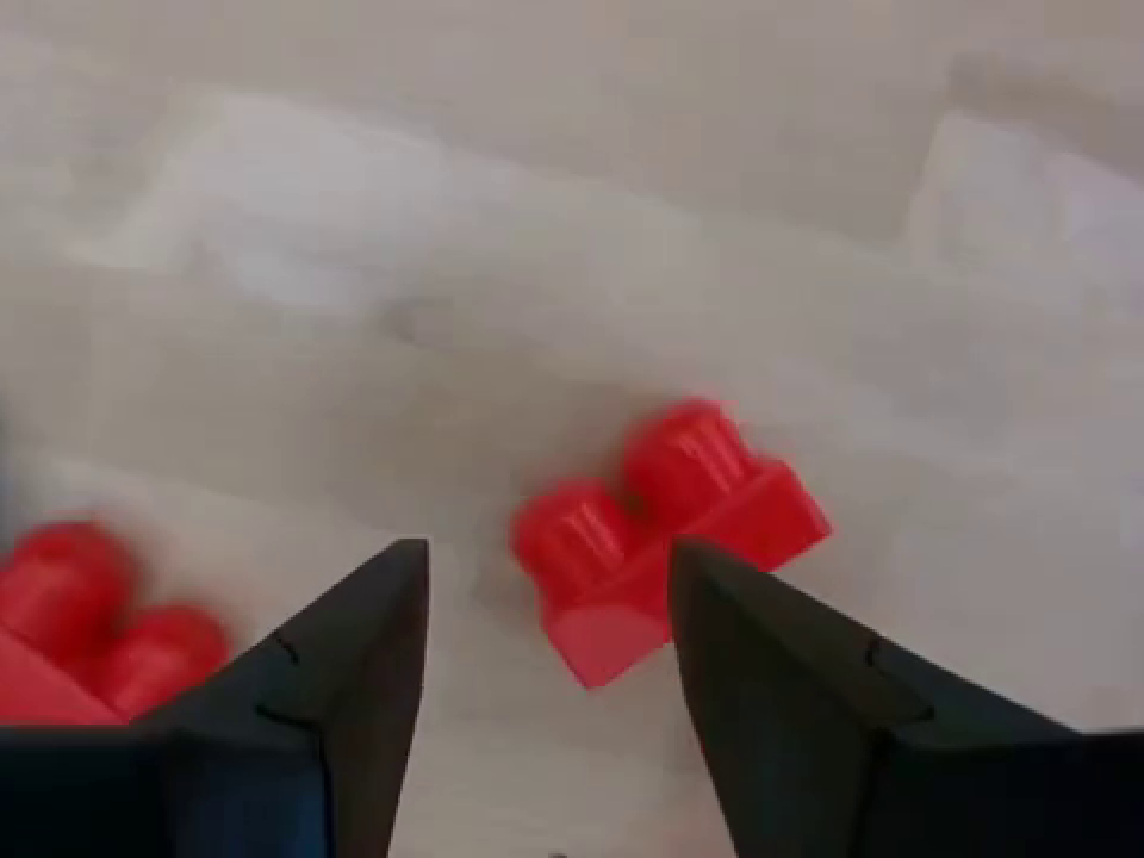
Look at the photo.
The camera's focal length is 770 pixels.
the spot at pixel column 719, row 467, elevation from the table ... 27 millimetres
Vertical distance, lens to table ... 191 millimetres
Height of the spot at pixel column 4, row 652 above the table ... 33 millimetres
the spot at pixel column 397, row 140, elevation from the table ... 0 millimetres
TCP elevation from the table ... 87 millimetres
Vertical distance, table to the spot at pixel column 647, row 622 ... 32 millimetres
